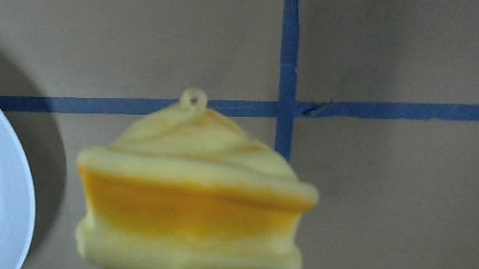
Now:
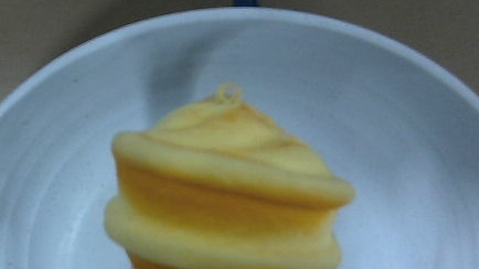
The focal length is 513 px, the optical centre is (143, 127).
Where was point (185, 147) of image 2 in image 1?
moved
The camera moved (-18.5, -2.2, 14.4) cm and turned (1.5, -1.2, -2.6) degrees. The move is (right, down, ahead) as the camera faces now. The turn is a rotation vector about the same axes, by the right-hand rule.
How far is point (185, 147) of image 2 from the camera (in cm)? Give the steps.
Match in image 1: it moved, so can't triangulate
Estimated depth ≈ 12.5 cm
